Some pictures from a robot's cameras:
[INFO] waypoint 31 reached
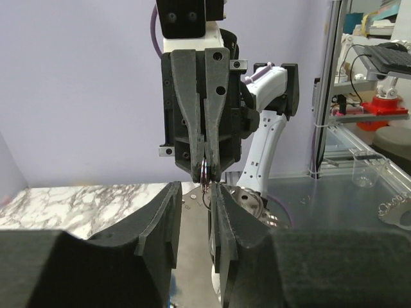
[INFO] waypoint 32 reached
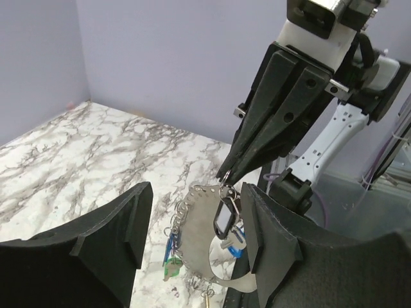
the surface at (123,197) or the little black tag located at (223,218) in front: surface at (123,197)
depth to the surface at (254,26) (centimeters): 67
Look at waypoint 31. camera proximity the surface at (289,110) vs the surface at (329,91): surface at (289,110)
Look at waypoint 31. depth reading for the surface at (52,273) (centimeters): 3
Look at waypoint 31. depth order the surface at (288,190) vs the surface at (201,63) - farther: surface at (288,190)
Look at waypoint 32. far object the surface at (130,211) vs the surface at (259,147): surface at (259,147)
